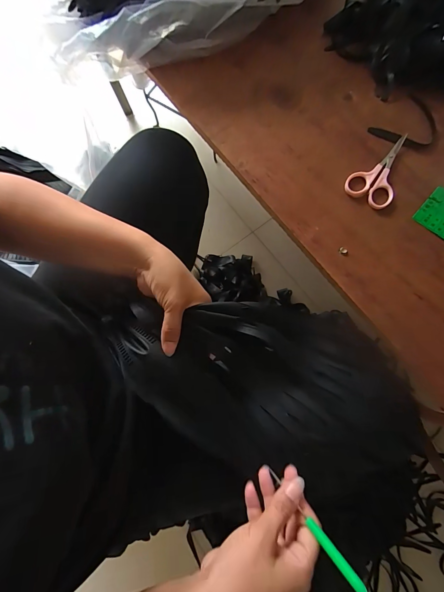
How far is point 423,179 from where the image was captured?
386mm

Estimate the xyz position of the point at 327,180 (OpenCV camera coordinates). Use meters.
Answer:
(0.142, -0.156, 0.387)

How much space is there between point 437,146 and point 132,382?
20.40 inches

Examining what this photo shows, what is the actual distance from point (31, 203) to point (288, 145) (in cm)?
33.7

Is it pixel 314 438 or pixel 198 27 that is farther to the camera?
pixel 198 27

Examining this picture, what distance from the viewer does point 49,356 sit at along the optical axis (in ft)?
0.738

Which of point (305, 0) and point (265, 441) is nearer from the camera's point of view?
point (265, 441)

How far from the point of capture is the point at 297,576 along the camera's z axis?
242mm

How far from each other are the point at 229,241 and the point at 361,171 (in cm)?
53.5

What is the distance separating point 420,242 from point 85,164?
25.12 inches

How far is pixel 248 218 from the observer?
89.2 centimetres

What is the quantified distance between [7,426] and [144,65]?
53.1 centimetres

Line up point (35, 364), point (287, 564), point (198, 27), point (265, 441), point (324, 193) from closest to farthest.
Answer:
point (35, 364)
point (287, 564)
point (265, 441)
point (324, 193)
point (198, 27)

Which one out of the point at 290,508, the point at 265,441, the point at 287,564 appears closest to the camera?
the point at 287,564

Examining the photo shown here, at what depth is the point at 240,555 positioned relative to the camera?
24.0 centimetres

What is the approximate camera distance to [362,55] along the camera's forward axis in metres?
0.437

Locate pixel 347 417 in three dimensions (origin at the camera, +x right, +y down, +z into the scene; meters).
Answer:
(0.148, 0.143, 0.340)

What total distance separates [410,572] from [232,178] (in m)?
1.114

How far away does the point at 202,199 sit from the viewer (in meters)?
0.542

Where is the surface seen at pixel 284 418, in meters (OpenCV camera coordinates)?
(0.075, 0.147, 0.345)

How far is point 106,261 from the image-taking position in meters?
0.334

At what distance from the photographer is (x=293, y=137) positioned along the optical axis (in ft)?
1.343

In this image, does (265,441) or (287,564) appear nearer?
(287,564)
